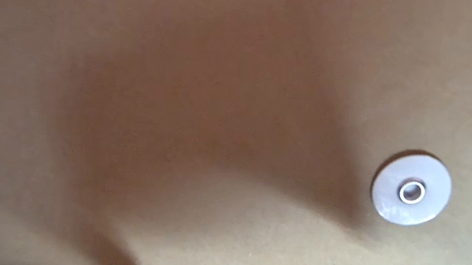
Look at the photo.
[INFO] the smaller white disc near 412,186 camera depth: 10 cm
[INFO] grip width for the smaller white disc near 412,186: 3 cm
